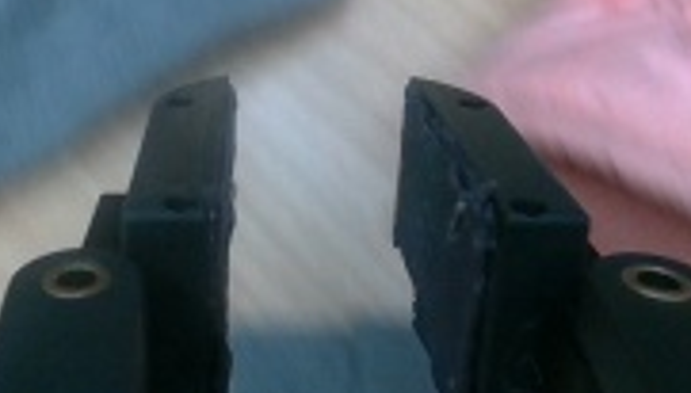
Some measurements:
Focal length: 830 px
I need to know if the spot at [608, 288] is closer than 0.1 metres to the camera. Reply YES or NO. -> YES.
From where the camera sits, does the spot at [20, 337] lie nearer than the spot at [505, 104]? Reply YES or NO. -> YES.
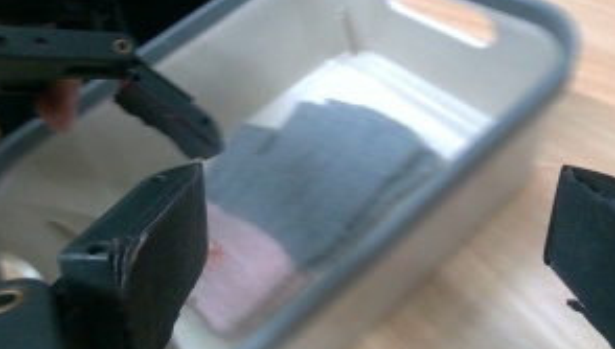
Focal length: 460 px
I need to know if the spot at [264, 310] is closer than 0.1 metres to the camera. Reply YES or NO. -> NO.
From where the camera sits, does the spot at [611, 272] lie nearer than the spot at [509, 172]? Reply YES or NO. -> YES.
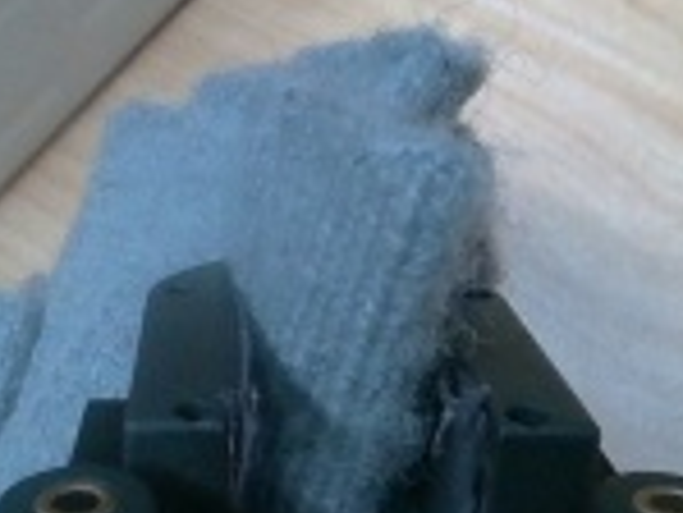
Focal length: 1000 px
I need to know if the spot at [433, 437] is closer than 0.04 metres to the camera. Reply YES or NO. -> NO.
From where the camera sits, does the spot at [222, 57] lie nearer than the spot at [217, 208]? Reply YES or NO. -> NO.
